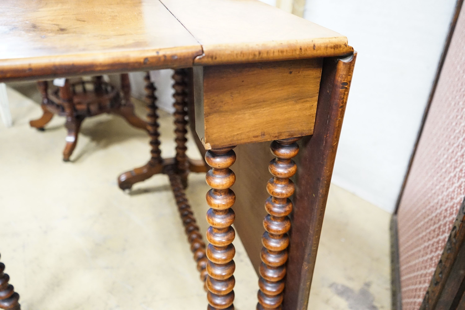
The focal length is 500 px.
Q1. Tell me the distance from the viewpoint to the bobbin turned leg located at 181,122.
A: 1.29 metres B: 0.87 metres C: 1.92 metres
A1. C

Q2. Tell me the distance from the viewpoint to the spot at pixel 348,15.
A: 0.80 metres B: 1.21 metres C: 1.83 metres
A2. C

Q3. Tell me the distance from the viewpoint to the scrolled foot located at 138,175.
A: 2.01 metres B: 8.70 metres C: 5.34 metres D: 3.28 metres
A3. A

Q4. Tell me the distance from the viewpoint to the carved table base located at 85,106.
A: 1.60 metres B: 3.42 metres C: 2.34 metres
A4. C

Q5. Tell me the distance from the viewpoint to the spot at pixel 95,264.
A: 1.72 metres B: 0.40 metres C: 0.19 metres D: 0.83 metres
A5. A

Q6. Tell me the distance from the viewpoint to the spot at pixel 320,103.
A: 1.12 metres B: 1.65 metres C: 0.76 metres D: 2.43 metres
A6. A

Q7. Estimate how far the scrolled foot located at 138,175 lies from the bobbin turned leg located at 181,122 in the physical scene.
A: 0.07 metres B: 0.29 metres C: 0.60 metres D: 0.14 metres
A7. B

